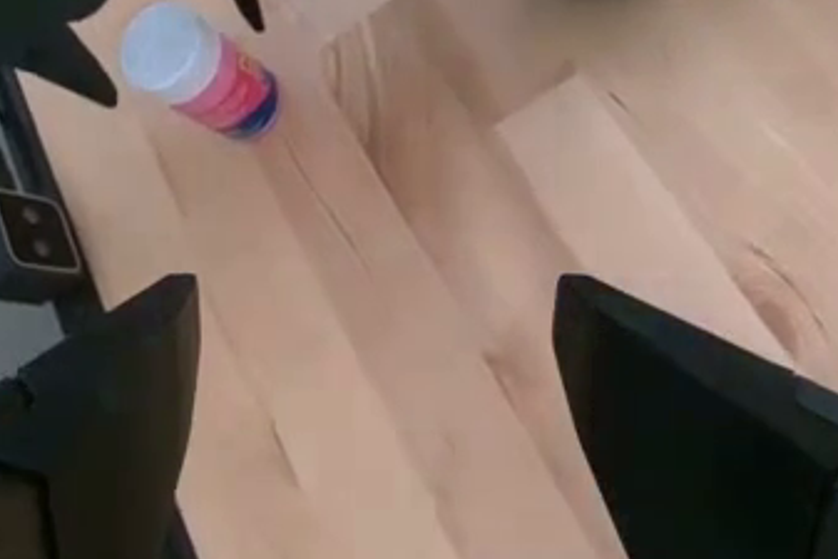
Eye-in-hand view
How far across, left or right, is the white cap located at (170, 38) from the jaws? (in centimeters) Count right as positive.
-6.7
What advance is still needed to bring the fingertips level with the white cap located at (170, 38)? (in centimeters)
22.1
